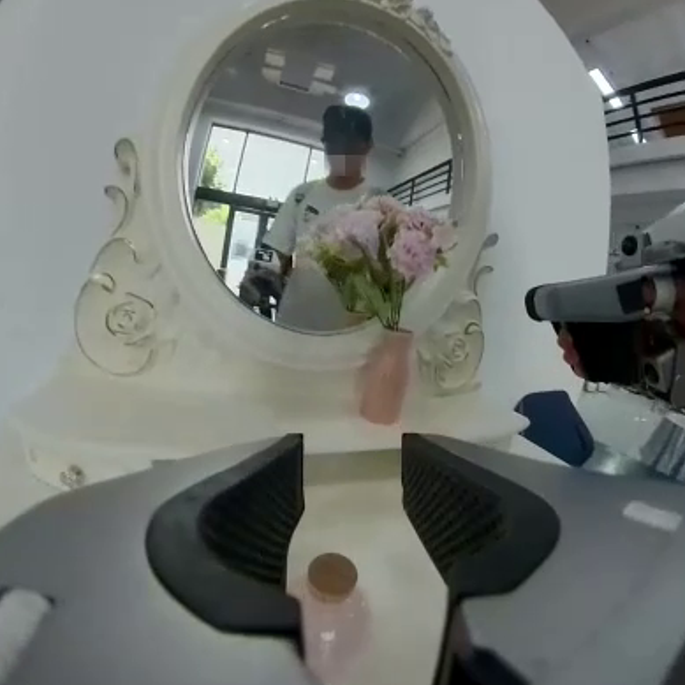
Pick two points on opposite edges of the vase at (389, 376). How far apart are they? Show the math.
True span: about 6.5 cm
Endpoints: (361, 373), (408, 379)
Span in the image = sqrt((408 - 361)^2 + (379 - 373)^2) = 47 px
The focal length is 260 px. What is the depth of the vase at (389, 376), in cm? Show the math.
Depth = focal length * true span / span in the image = 260 * 6.5 / 47 = 36.0 cm
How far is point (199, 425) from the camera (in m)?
0.269
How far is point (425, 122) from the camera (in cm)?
40.9
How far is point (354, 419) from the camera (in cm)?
35.2
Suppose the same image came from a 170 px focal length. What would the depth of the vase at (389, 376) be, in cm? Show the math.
Depth = focal length * true span / span in the image = 170 * 6.5 / 47 = 23.5 cm
